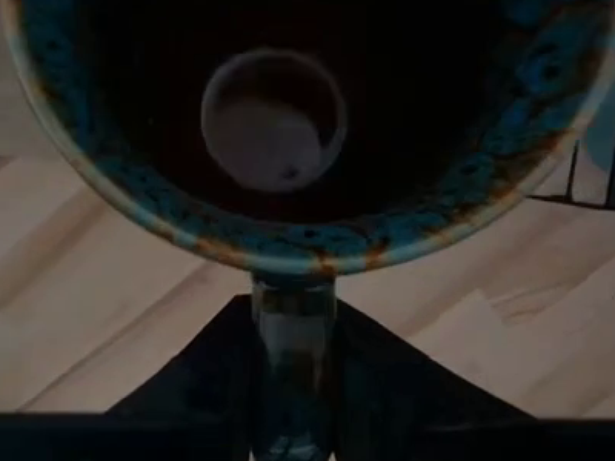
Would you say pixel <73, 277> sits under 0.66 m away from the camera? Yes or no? yes
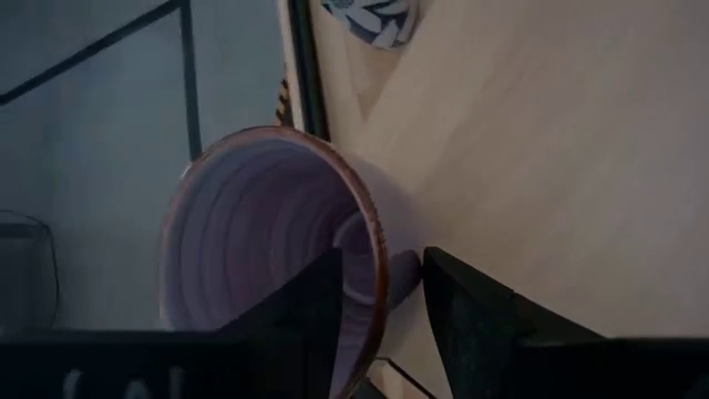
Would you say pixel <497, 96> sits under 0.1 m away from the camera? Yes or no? no
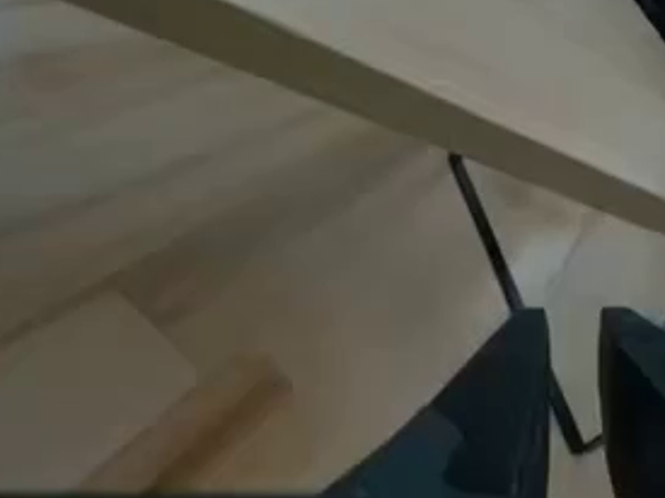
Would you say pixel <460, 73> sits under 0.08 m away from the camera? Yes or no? no
